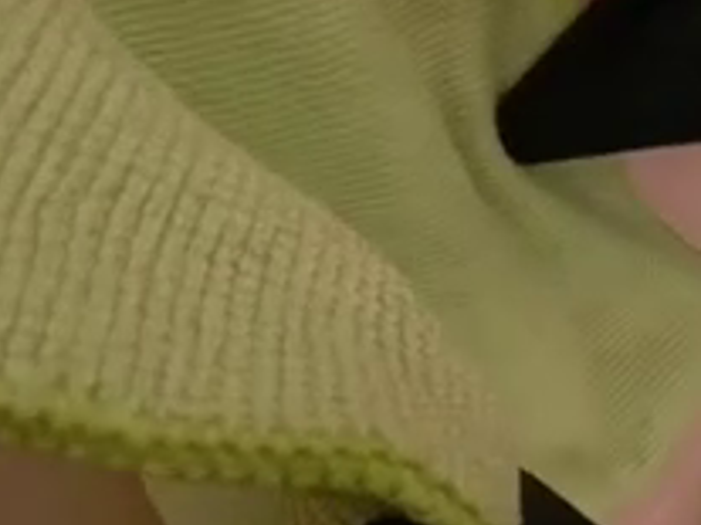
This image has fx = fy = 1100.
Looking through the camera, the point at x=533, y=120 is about 24.7 centimetres away.
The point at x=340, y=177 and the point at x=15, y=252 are 13.1 centimetres apart.
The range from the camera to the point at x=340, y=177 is 21.9 centimetres.
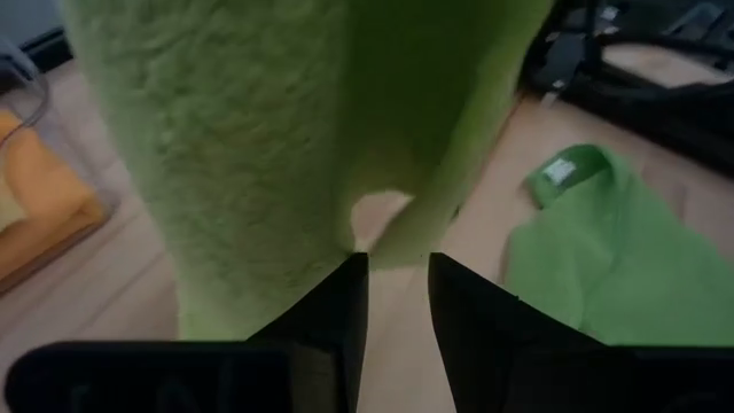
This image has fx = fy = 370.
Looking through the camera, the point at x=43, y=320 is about 23.8 centimetres away.
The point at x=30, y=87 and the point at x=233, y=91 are 38.9 centimetres apart.
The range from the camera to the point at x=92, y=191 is 26.4 centimetres.
